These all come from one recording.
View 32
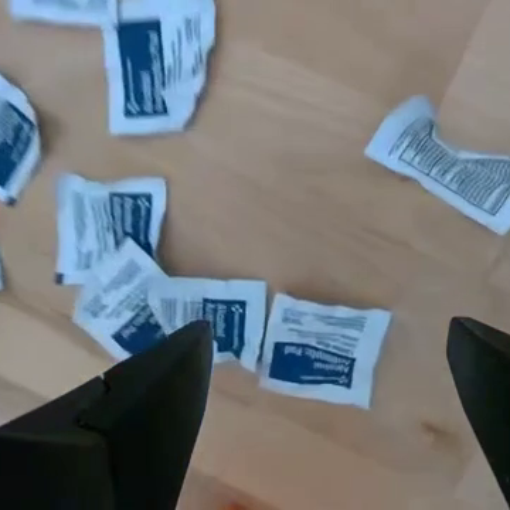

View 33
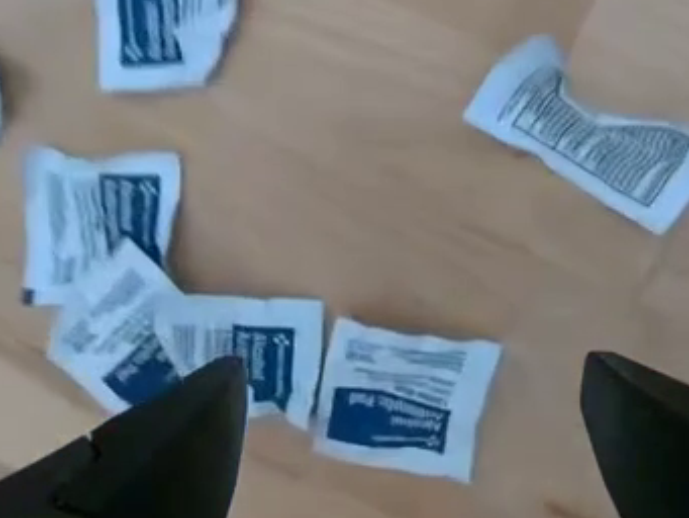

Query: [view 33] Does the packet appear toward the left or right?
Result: right
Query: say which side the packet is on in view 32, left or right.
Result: right
